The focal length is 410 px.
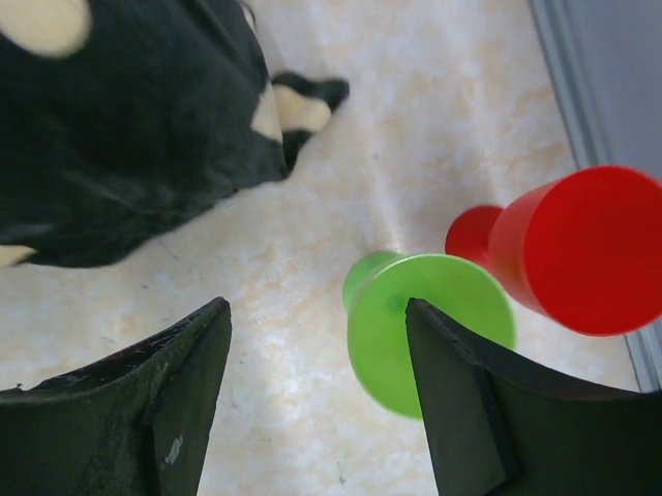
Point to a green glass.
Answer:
[383,341]

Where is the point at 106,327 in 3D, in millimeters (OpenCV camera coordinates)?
(-202, 68, 361)

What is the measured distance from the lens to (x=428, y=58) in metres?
0.357

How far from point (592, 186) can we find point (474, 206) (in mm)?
164

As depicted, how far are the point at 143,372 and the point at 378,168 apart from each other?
30.6 cm

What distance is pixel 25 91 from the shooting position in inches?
7.92

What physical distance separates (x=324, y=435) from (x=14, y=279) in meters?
0.312

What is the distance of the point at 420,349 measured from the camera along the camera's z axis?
129 millimetres

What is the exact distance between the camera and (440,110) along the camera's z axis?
358 mm

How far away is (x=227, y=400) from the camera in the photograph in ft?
1.191

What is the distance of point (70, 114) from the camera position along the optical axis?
0.214 metres

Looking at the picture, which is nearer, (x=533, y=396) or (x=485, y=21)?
(x=533, y=396)

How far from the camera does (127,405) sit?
0.230 feet

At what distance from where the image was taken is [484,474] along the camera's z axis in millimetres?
80

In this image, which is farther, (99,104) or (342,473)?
(342,473)

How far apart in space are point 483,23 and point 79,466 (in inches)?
16.44

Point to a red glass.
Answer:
(584, 253)

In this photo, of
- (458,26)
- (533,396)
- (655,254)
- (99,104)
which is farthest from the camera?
(458,26)

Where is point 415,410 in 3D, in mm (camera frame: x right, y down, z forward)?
(41, 77, 195)
